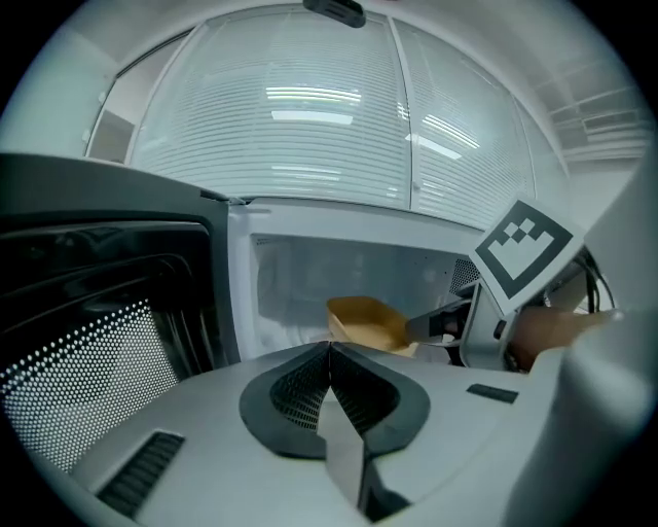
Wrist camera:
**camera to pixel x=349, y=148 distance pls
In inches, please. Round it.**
16 in

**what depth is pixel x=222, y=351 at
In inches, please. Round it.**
4 in

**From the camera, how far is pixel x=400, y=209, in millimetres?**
121 mm

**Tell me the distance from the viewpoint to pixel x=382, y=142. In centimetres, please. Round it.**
40 cm

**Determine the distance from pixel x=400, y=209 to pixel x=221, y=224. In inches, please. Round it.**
6 in

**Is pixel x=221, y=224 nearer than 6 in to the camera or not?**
yes

